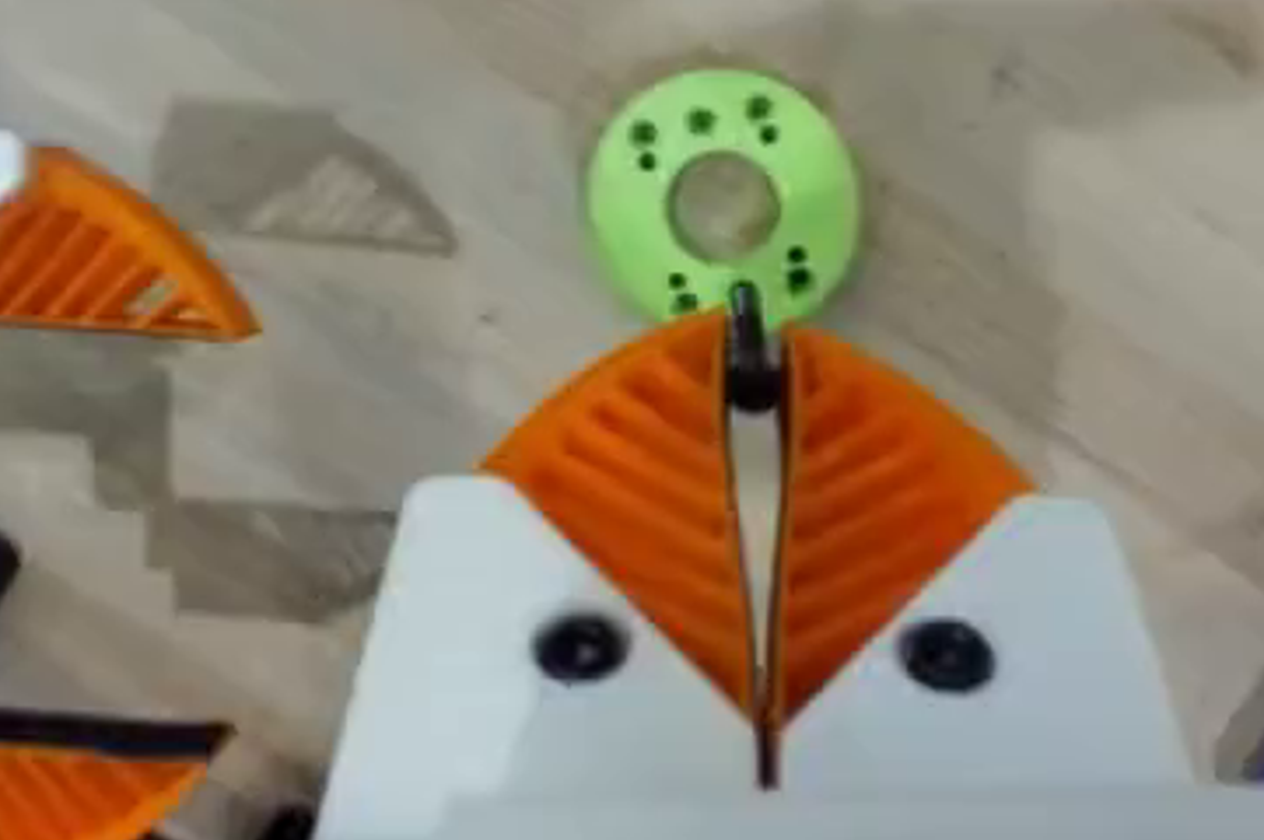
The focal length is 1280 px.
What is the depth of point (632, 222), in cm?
41.4
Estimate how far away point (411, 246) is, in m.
0.437
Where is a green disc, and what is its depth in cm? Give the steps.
Position in the image: (716, 120)
Edges: (589, 197), (856, 197)
Size in pixels = 856 − 589 = 267 px
Physical size ≈ 8.6 cm
Distance = focal length × physical size / size in pixels = 1280 × 8.6 / 267 = 41.2 cm
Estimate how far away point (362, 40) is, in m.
0.424
